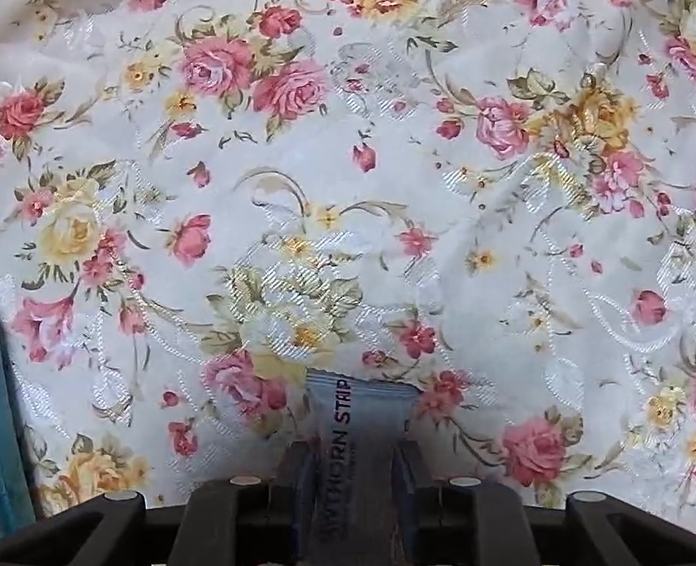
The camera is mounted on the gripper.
The camera is separated from the grey snack sachet at (351,459) by 16 cm.
Between pixel (168,408) and pixel (210,12), the lens is nearest to pixel (168,408).
Looking through the camera, the floral tablecloth at (504,191) is about 19 cm away.
The distance between the lens and pixel (484,212) is 19 cm.
